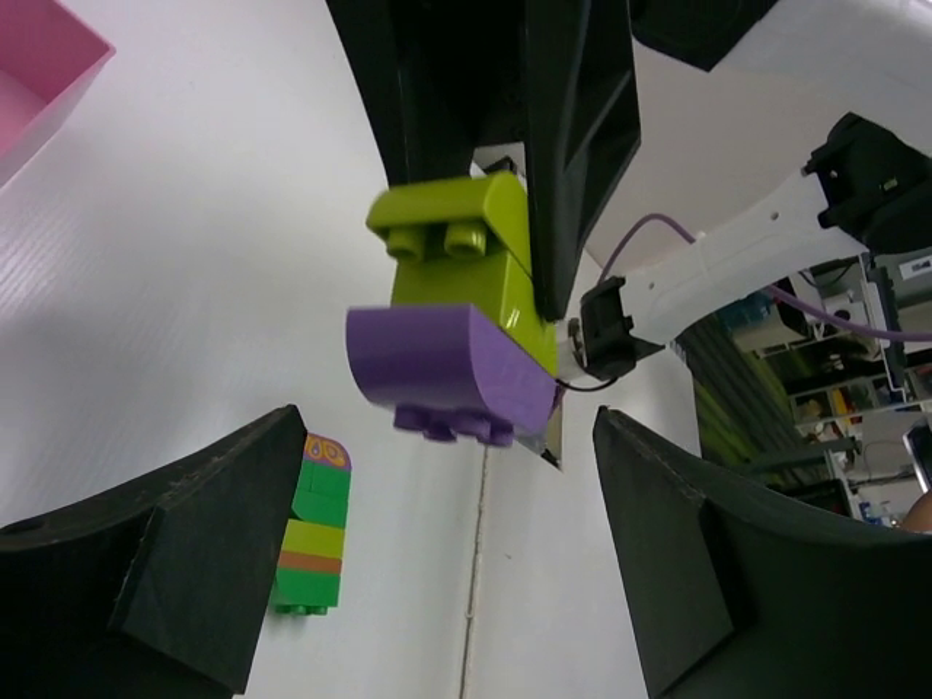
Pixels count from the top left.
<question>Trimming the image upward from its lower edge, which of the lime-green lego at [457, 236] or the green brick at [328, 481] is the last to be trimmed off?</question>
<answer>the lime-green lego</answer>
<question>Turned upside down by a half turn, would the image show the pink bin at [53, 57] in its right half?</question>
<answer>yes</answer>
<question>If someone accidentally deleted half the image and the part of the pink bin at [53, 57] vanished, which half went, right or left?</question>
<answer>left</answer>
